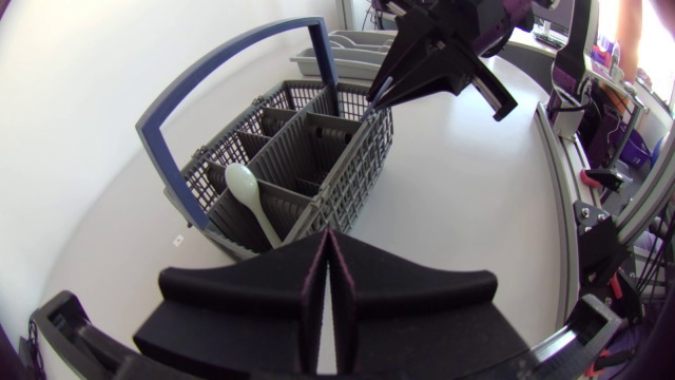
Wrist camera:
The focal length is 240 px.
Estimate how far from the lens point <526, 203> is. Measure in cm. 24.7
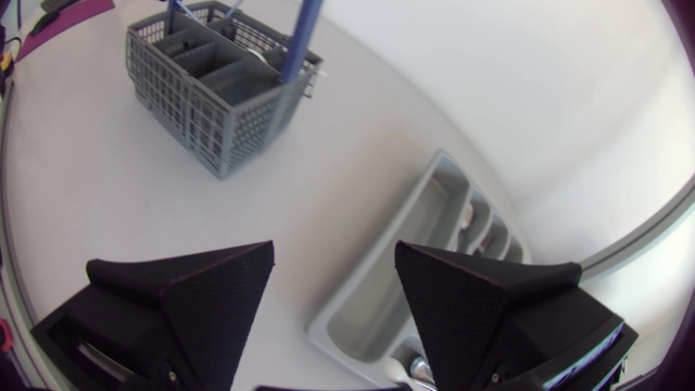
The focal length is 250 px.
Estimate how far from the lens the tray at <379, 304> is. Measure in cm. 26.7
